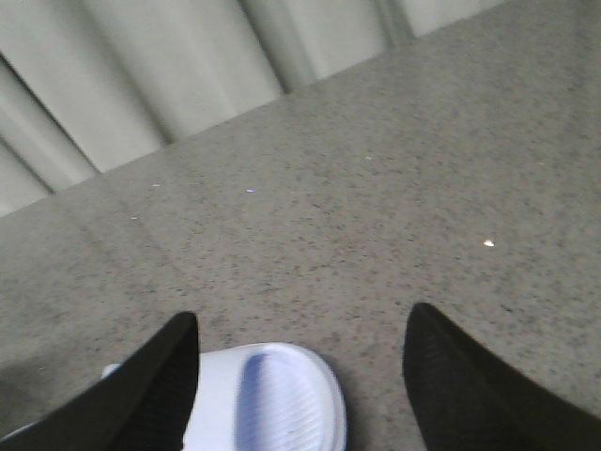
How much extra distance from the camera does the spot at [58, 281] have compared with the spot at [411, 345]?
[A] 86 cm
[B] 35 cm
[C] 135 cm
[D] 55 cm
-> [B]
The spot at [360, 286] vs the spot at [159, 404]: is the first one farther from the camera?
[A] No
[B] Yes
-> [B]
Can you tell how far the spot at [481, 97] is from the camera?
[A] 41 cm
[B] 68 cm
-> [A]
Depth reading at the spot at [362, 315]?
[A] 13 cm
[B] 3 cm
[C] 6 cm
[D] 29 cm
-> [D]
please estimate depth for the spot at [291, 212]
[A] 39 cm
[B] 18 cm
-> [A]
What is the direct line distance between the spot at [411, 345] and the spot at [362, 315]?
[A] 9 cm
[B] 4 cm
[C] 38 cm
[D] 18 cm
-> [D]
